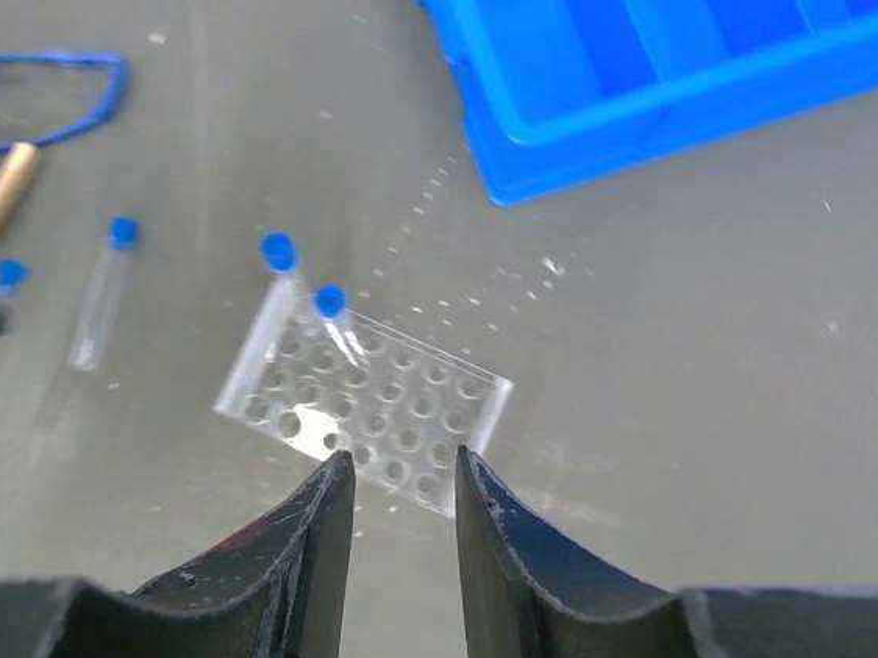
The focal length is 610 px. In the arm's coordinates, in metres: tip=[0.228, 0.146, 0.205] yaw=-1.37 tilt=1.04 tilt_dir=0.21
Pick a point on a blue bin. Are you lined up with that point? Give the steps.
Blue bin: pixel (581, 89)
Going straight down, the gripper lands at: (409, 475)
Gap right in the image ≈ 0.100 m
Gap up in the image ≈ 0.227 m
Image right, in the arm's axes = (cos(yaw), sin(yaw)) = (cos(-1.37), sin(-1.37)) = (0.199, -0.980)
Image up, in the arm's axes = (-sin(yaw), cos(yaw)) = (0.980, 0.199)
Move = gap right · image right + gap up · image up = 0.100 · (0.199, -0.980) + 0.227 · (0.980, 0.199) = (0.242, -0.053) m
New position = tip + move = (0.228, 0.146) + (0.242, -0.053) = (0.470, 0.093) m
Length of the move = √(0.242² + (-0.053)²) = 0.248 m
Lined up (within 0.02 m)? 0.248 ≥ 0.02, so no
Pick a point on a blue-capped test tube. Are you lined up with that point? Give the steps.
Blue-capped test tube: pixel (331, 300)
Going straight down, the gripper lands at: (409, 475)
Gap right in the image ≈ -0.033 m
Gap up in the image ≈ 0.071 m
Image right, in the arm's axes = (cos(yaw), sin(yaw)) = (cos(-1.37), sin(-1.37)) = (0.199, -0.980)
Image up, in the arm's axes = (-sin(yaw), cos(yaw)) = (0.980, 0.199)
Move = gap right · image right + gap up · image up = -0.033 · (0.199, -0.980) + 0.071 · (0.980, 0.199) = (0.063, 0.046) m
New position = tip + move = (0.228, 0.146) + (0.063, 0.046) = (0.291, 0.192) m
Length of the move = √(0.063² + 0.046²) = 0.078 m
Lined up (within 0.02 m)? 0.078 ≥ 0.02, so no
